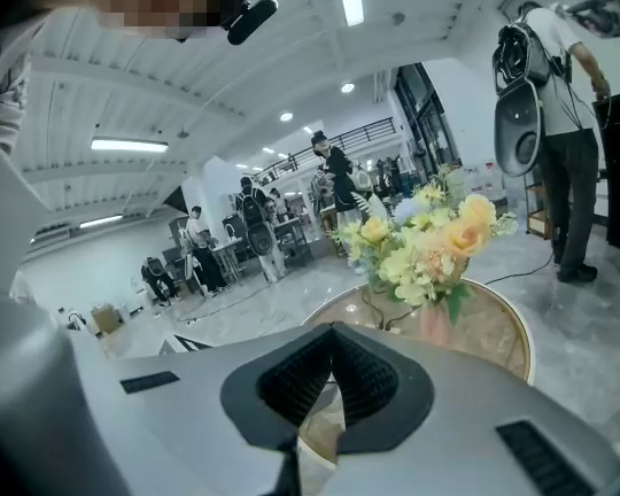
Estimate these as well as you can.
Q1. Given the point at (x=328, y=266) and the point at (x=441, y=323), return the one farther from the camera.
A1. the point at (x=328, y=266)

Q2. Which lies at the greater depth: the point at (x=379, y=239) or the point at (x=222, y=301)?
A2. the point at (x=222, y=301)

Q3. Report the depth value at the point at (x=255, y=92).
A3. 1.98 m

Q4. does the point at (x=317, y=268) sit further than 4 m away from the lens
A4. nope

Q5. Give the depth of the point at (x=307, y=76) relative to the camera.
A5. 1.90 m

